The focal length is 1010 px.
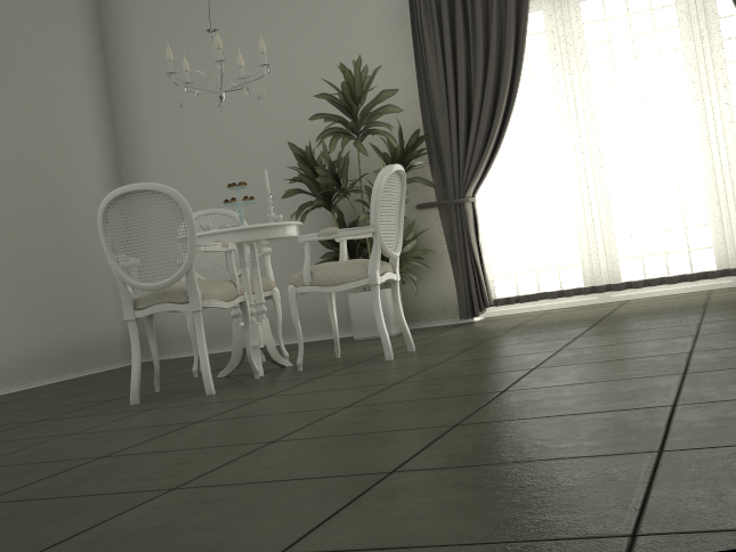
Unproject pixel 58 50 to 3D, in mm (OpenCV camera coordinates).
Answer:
(-2551, -1861, 8319)

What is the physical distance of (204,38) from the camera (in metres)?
8.57

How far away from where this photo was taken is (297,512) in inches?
82.8

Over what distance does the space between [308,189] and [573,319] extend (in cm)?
277

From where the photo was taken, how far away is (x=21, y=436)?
4.33m

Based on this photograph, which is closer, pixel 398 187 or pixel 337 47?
pixel 398 187

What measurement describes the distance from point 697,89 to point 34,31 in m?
5.17

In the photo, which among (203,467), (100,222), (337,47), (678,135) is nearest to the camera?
(203,467)

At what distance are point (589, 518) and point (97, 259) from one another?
7.26 meters

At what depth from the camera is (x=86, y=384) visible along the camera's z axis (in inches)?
275

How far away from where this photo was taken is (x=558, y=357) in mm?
4343

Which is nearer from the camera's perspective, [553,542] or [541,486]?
[553,542]

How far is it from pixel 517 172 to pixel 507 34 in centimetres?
105

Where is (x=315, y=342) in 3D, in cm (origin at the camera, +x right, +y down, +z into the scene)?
(-42, 53, 807)

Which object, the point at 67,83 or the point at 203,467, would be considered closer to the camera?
the point at 203,467

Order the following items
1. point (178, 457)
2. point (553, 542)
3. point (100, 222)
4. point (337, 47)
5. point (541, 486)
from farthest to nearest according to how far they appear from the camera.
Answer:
point (337, 47) → point (100, 222) → point (178, 457) → point (541, 486) → point (553, 542)

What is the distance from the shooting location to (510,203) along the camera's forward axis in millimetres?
7683

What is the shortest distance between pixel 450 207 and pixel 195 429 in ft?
14.0

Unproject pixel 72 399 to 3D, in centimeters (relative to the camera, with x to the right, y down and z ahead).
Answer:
(-169, 71, 587)

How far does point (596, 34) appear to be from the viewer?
7.43 metres

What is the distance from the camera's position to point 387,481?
228 centimetres

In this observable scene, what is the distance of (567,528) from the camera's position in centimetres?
168

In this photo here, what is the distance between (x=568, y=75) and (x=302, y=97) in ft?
7.24
